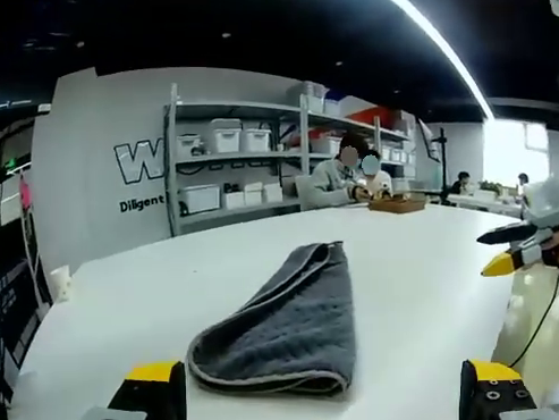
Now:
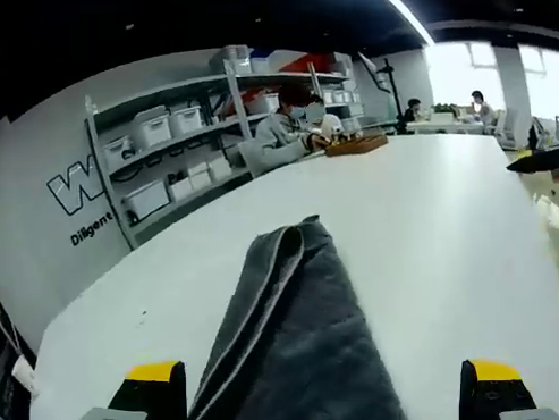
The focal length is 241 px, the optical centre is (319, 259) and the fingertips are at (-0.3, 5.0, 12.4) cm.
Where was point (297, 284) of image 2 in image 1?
[316, 277]
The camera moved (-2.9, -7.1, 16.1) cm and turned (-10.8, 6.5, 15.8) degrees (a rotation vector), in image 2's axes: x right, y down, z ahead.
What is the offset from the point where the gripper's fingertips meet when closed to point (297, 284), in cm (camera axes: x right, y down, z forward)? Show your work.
Same point in image 1: (316, 277)
Lens distortion: small
Corrected for the turn = (316, 277) rotated by (10.8, -6.5, -15.8) degrees = (288, 236)
Parallax in y = 236 - 284 = -48 px
Pixels from centre = 236 - 259 = -23 px
Depth = (focal length * move down - pixels from centre * move ahead) / parallax = (241 * (-7.1) - (-23) * 16.1) / (-48) = (-1711.1 - (-370.3)) / (-48) = -1340.8 / (-48) = 27.9 cm
Right of the camera = (x - centre x) * depth / focal length = (297 - 319) * 27.9 / 241 = -2.5 cm
Down from the camera = (y - centre y) * depth / focal length = (284 - 259) * 27.9 / 241 = 2.9 cm
From the fingertips = (right, down, depth) - fingertips = (-2.5, 2.9, 27.9) - (-0.3, 5.0, 12.4) = (-2.2, -2.1, 15.5) cm
Would closing now pinch that exact spot? no
